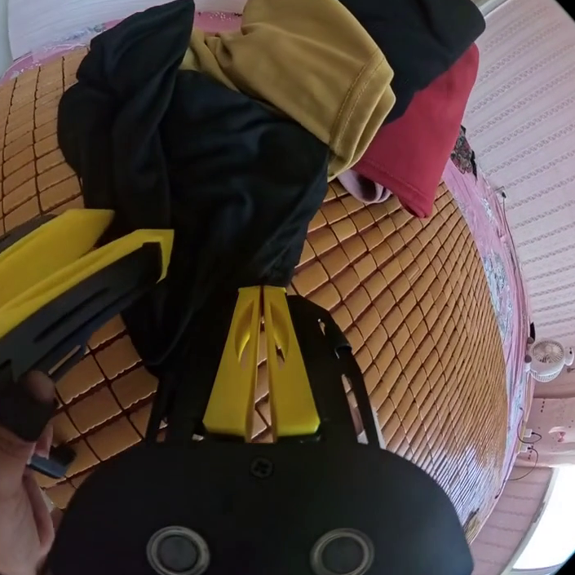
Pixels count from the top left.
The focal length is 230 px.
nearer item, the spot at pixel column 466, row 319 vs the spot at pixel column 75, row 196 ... The spot at pixel column 75, row 196
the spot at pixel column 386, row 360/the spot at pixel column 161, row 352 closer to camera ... The spot at pixel column 161, row 352
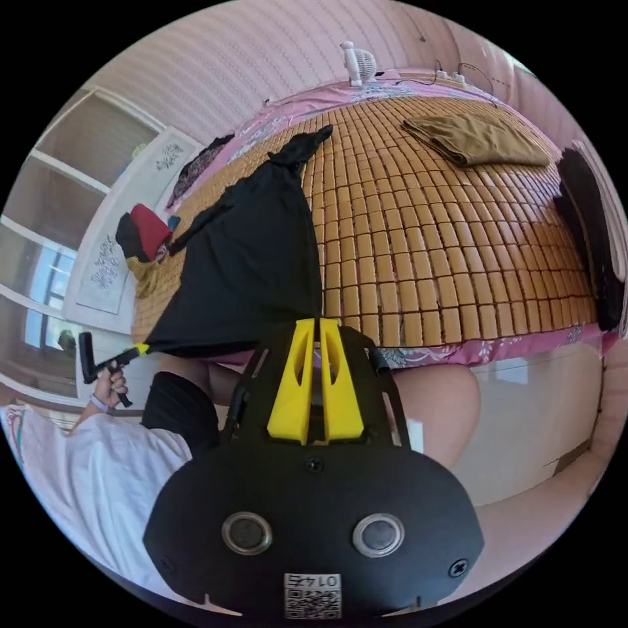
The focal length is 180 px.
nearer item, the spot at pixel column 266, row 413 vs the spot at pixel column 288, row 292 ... The spot at pixel column 266, row 413
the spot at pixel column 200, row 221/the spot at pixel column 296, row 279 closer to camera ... The spot at pixel column 296, row 279
